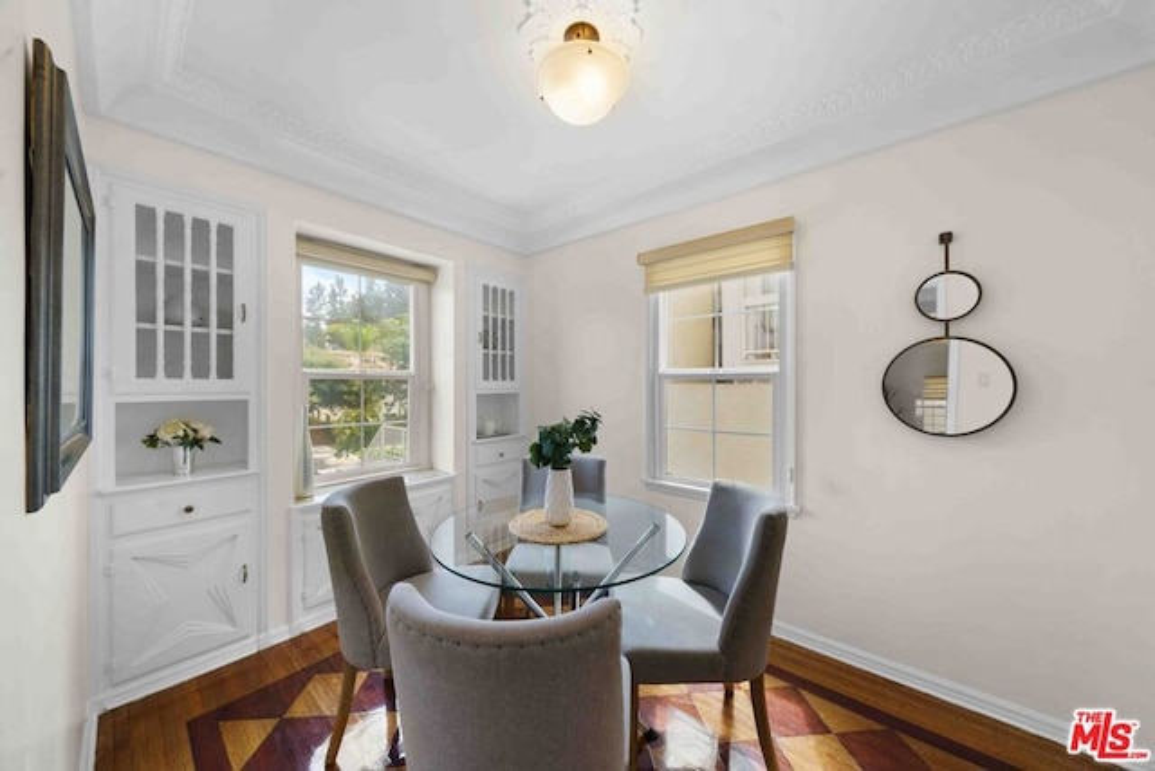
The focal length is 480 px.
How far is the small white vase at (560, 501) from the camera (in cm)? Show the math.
Edge pixels: (558, 468), (558, 527)
True size: about 24.2 cm
Size in the image = 527 - 468 = 59 px
Distance from the camera = focal length * true size / size in the image = 480 * 24.2 / 59 = 196.9 cm
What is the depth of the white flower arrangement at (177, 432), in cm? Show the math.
Edge pixels: (141, 440), (222, 441)
True size: about 36.4 cm
Size in the image = sqrt((222 - 141)^2 + (441 - 440)^2) = 81 px
Distance from the camera = focal length * true size / size in the image = 480 * 36.4 / 81 = 215.7 cm
